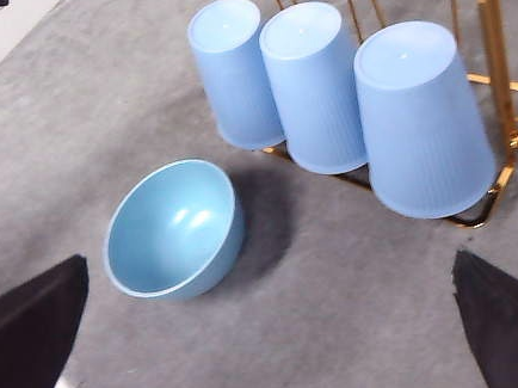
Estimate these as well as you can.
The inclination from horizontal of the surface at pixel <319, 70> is 81 deg.
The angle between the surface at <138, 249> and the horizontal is 61 deg.
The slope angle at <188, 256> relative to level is 5 deg.
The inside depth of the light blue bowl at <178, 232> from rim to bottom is 4.8 cm.
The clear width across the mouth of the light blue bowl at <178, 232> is 11.2 cm.
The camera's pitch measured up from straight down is 41 deg.
